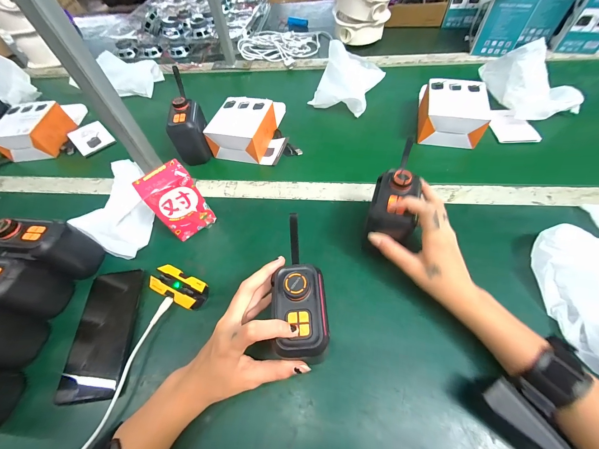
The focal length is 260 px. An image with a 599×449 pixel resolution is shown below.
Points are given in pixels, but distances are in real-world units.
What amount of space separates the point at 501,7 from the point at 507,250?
1.908 feet

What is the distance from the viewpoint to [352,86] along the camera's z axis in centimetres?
58.2

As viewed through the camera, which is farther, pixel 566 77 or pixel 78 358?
pixel 566 77

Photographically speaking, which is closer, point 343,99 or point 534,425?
point 534,425

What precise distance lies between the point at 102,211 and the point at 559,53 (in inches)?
41.53

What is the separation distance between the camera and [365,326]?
0.317 m

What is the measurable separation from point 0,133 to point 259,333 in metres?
0.713

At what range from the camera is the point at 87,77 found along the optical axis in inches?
11.96

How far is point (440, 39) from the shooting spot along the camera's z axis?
750mm

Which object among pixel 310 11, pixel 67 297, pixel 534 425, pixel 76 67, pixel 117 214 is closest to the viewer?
pixel 534 425

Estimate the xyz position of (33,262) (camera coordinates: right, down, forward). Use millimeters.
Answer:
(-327, 46, 318)

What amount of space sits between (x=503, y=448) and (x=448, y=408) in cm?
5.1

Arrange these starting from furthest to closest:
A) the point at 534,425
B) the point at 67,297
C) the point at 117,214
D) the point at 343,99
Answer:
1. the point at 343,99
2. the point at 117,214
3. the point at 67,297
4. the point at 534,425

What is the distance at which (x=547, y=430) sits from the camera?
0.224 meters

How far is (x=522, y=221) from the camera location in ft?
1.217

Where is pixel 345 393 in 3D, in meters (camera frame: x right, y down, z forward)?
(0.051, 0.187, 0.287)

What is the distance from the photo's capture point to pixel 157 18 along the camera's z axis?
739 millimetres

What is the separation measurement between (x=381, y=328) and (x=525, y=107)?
0.523 metres

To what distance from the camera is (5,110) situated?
0.567 meters

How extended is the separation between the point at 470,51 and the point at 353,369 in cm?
79.1

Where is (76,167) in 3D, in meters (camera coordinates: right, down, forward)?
(-0.500, -0.127, 0.579)

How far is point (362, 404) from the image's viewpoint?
280mm

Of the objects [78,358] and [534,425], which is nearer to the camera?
[534,425]
